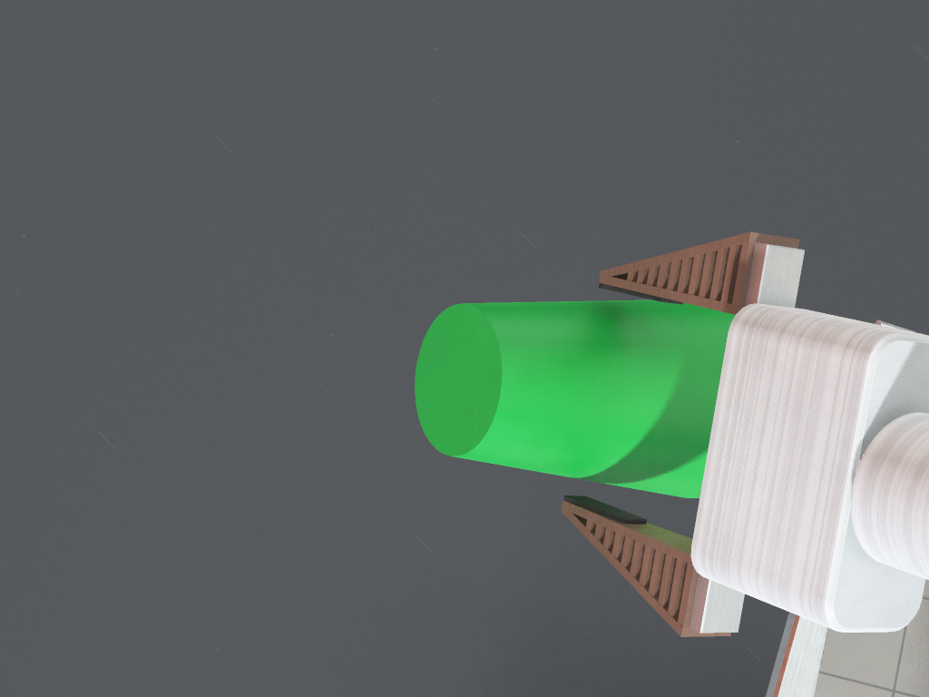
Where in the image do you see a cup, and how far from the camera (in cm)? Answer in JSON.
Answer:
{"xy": [576, 388], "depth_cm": 60.7}

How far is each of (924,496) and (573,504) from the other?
170mm

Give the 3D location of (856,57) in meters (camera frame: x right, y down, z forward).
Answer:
(0.370, -0.274, 1.751)

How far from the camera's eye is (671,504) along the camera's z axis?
1631 millimetres

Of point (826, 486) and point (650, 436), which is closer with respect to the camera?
point (826, 486)

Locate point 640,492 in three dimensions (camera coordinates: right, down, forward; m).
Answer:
(0.155, 0.126, 1.633)

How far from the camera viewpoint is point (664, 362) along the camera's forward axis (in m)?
0.63

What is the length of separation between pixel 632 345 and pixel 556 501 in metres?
1.02

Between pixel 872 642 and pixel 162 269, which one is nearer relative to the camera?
pixel 872 642

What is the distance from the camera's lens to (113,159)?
171.1cm

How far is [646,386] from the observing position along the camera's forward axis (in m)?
0.62

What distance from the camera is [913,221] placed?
5.601ft

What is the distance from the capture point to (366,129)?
5.653 ft

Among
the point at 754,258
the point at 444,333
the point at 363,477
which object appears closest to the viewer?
the point at 754,258

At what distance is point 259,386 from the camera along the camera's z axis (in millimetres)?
1654

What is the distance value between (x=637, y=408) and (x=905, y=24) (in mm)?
1242

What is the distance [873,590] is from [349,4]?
1.31 m

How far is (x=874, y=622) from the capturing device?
0.53 metres
